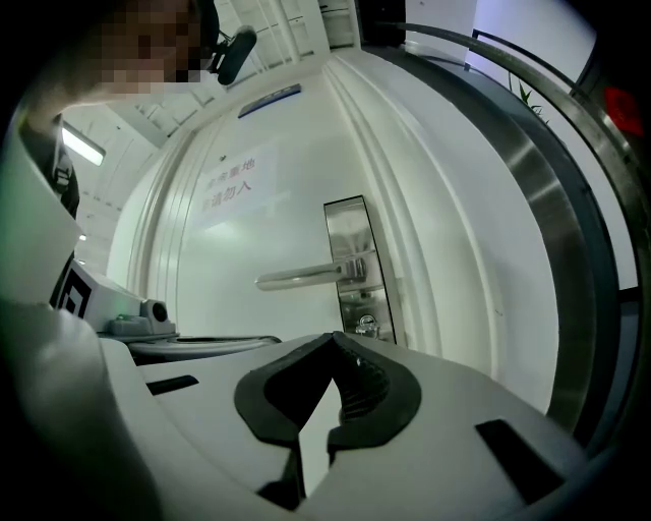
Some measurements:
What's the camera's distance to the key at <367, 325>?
Roughly 19.2 cm.
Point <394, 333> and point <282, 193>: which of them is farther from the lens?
It would be point <282, 193>.
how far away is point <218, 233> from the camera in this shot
Around 31.1 cm.
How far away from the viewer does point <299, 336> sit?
Somewhere near 22.1 cm.
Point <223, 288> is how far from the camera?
About 27.3 cm.
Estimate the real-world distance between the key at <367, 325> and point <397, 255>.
Estimated: 9.9 cm.
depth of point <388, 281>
Roughly 20.9 cm from the viewpoint.
